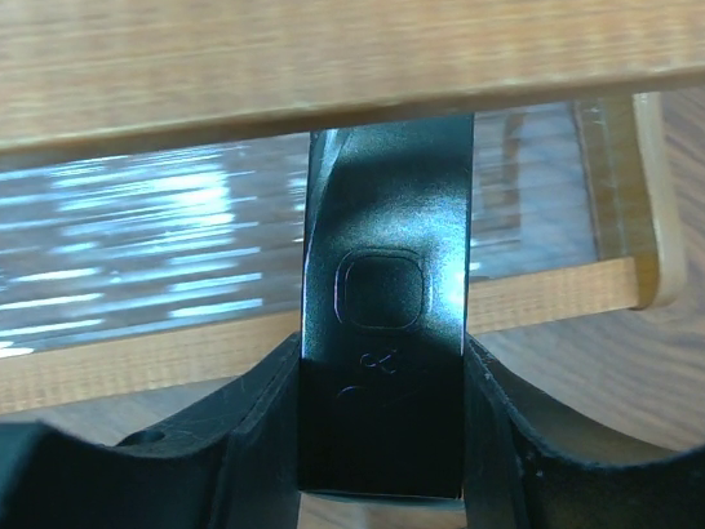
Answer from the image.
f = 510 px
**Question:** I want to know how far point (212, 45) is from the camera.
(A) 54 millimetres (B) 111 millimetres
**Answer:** A

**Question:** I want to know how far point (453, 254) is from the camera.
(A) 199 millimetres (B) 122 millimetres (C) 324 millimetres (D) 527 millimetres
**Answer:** B

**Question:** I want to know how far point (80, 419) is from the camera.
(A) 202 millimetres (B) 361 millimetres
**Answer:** A

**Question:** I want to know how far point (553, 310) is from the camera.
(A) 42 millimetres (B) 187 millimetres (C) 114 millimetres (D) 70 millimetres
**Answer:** B

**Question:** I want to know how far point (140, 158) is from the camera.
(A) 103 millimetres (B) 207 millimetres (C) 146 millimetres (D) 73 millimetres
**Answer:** B

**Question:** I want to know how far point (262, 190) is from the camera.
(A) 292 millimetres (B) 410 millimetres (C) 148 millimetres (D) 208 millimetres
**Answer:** D

